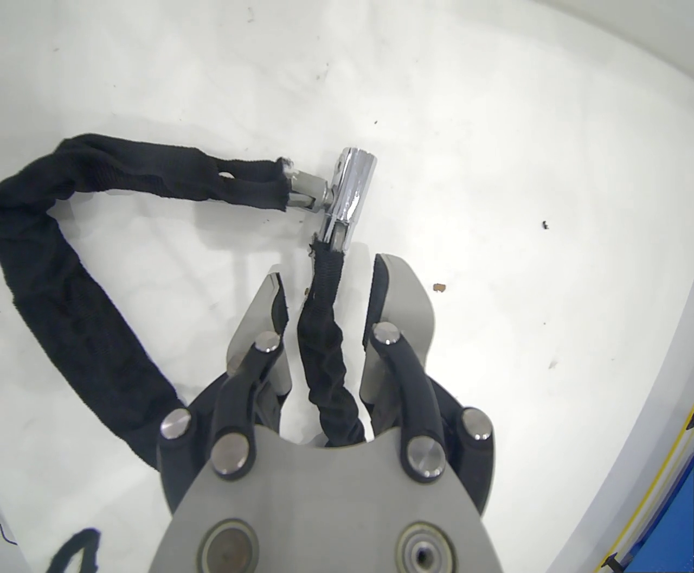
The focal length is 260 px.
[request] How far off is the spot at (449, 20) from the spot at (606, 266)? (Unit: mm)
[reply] 214
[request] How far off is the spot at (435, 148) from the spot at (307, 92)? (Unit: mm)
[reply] 75
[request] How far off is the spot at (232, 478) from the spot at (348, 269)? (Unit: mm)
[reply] 114
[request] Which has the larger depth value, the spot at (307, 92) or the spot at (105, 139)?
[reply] spot at (307, 92)
